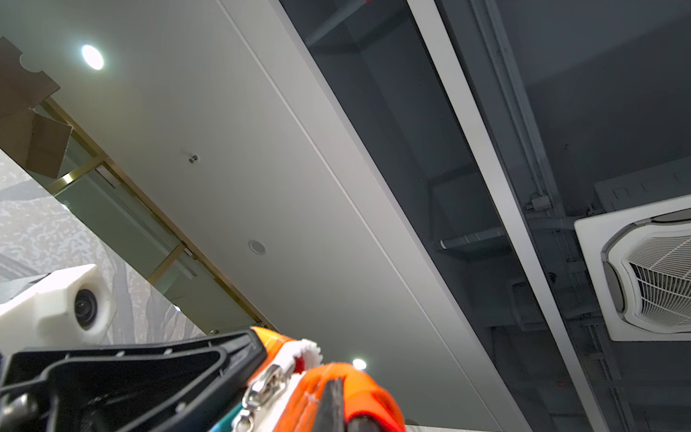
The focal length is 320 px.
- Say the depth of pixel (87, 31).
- The depth is 1.62 m.
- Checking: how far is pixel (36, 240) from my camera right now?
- About 0.52 m.
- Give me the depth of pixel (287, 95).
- Depth: 1.54 m.
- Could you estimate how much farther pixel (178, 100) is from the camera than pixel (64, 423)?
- About 1.62 m.
